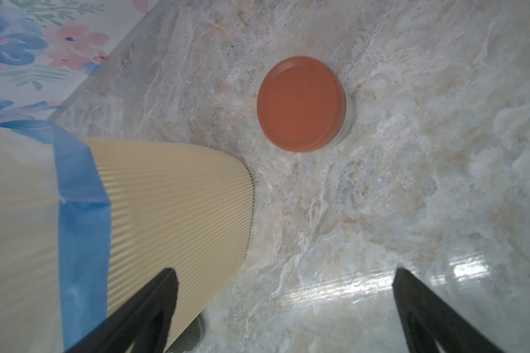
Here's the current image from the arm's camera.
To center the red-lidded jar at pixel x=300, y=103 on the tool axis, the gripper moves 9 mm to the right and 32 mm up.
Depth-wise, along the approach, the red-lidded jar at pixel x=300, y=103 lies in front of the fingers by 142 mm.
